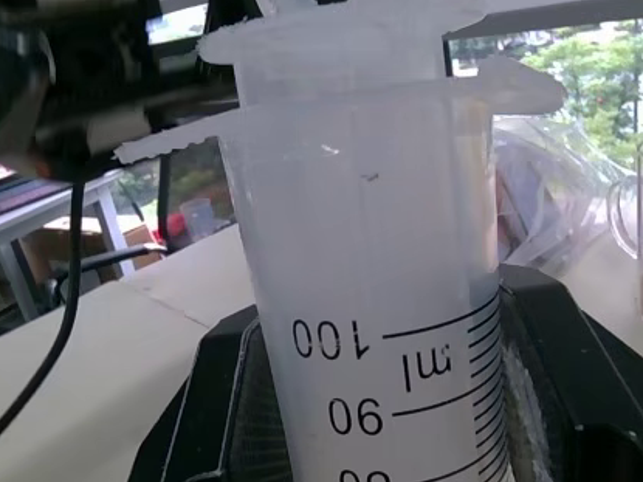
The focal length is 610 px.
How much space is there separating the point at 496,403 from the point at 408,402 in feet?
0.048

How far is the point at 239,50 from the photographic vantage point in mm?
75

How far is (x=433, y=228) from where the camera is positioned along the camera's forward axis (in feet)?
0.235

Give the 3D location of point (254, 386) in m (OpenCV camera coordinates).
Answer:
(-0.008, 0.018, 0.076)

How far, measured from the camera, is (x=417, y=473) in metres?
0.075

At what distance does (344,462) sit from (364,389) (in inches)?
0.43

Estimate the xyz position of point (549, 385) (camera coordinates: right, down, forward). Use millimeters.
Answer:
(24, 15, 64)

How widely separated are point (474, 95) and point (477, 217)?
0.047 feet

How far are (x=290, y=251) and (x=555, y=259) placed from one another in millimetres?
476

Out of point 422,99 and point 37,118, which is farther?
point 37,118

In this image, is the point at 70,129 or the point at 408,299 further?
the point at 70,129

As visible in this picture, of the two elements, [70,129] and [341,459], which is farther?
[70,129]

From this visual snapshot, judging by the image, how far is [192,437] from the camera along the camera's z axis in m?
0.065

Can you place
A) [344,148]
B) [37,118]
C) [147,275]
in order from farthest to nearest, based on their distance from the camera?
[147,275], [37,118], [344,148]

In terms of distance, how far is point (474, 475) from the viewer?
7.8cm

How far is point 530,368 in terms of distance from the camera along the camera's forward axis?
0.070 meters

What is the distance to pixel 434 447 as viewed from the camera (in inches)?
2.95

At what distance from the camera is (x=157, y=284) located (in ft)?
2.135

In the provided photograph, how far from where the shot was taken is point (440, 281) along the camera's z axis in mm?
72

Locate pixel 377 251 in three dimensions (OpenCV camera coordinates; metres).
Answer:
(0.006, 0.001, 0.071)

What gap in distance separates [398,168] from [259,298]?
25 mm

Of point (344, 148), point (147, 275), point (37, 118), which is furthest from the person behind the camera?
point (147, 275)
